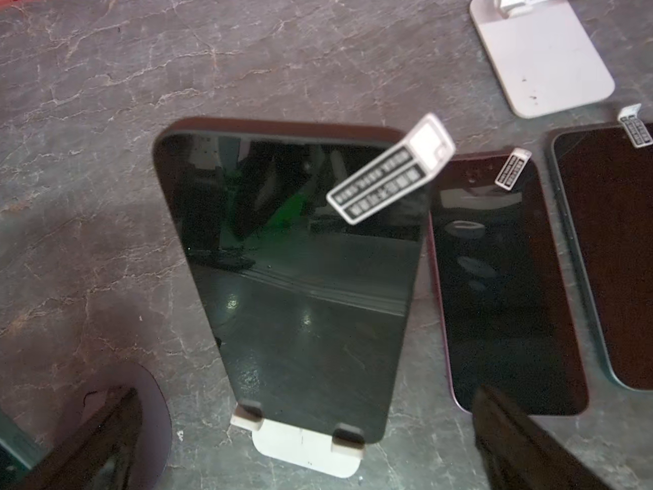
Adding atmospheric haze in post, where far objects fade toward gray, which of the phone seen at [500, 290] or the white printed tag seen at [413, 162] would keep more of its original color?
the white printed tag
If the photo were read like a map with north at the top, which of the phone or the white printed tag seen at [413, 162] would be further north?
the white printed tag
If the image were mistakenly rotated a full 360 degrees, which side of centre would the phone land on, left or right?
right
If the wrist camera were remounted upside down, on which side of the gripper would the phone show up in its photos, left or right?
left
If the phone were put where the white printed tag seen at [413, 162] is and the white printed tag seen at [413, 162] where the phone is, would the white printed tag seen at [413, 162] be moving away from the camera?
yes
